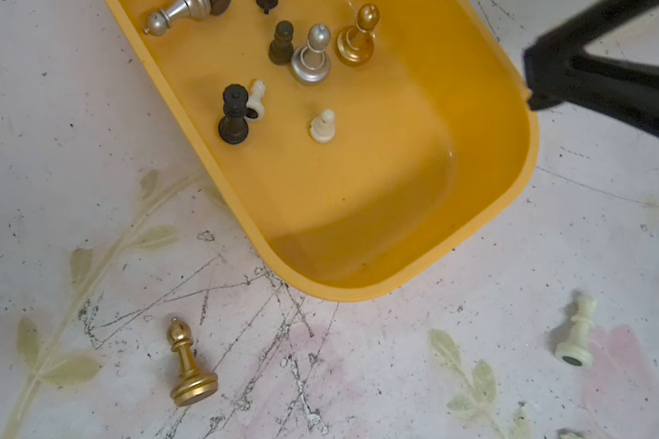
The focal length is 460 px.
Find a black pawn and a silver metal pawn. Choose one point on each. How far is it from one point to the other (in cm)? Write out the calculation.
Black pawn: at (235, 94), depth ≈ 24.2 cm
Silver metal pawn: at (312, 63), depth ≈ 28.3 cm
Gap across the image ≈ 5.1 cm
Depth gap = 28.3 − 24.2 = 4.1 cm
Distance = √(gap across the image² + depth gap²) = √(5.1² + 4.1²) = 6.5 cm
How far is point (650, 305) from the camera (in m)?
0.294
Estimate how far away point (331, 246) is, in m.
0.275
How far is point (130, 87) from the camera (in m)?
0.284
